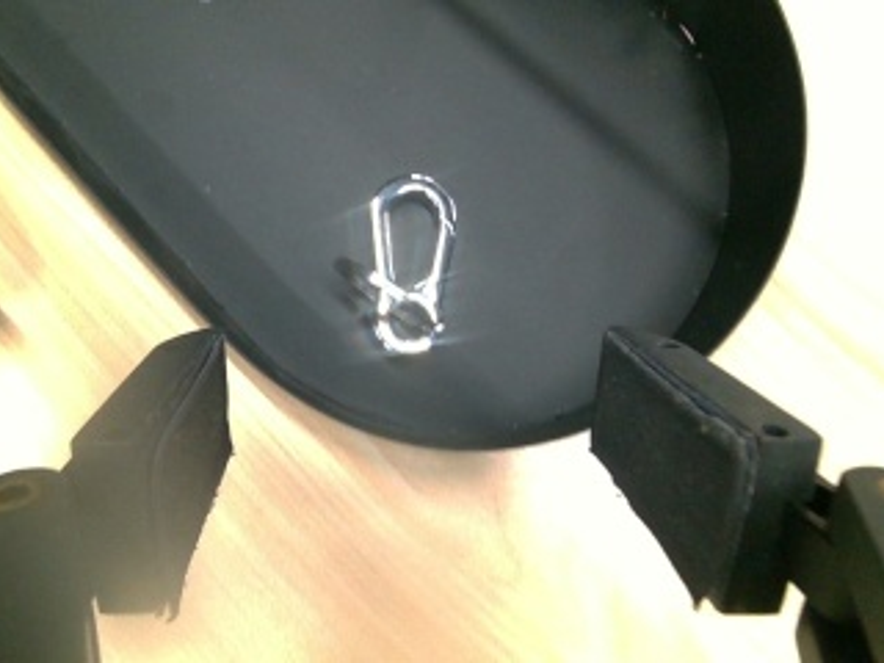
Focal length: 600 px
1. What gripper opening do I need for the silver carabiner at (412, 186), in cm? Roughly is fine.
2 cm
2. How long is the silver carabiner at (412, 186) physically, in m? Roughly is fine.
0.05 m
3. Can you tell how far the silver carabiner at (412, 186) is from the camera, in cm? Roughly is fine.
17 cm
